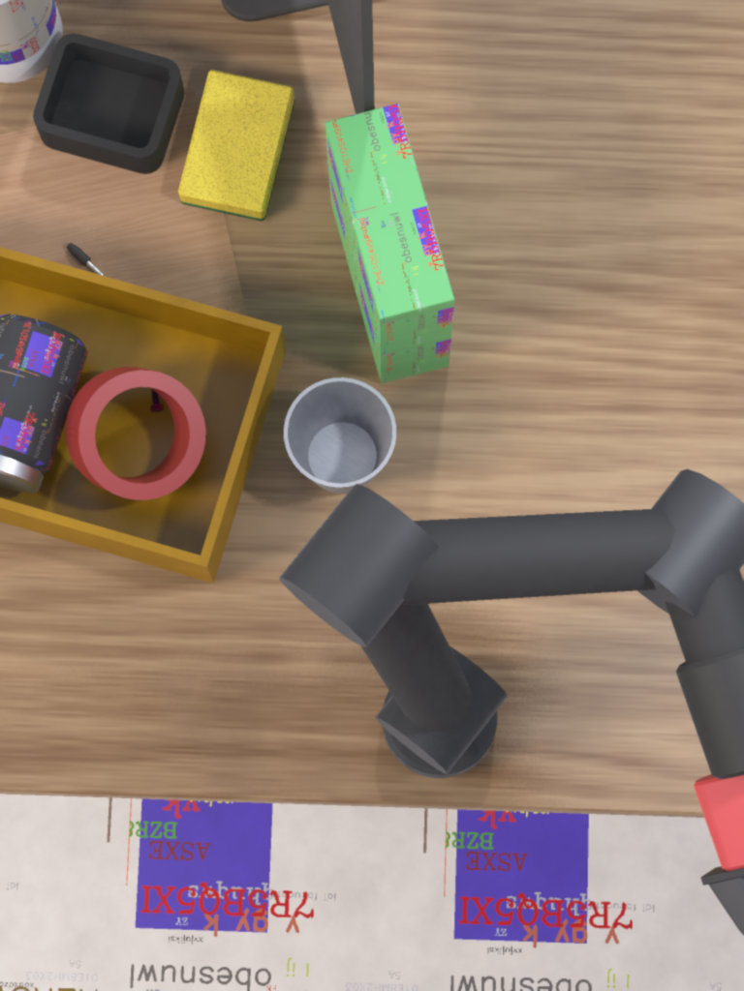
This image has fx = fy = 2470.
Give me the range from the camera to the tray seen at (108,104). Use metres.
about 2.05 m
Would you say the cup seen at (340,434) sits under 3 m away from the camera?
yes
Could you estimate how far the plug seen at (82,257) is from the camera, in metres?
about 2.02 m
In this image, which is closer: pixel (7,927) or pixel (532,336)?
pixel (532,336)
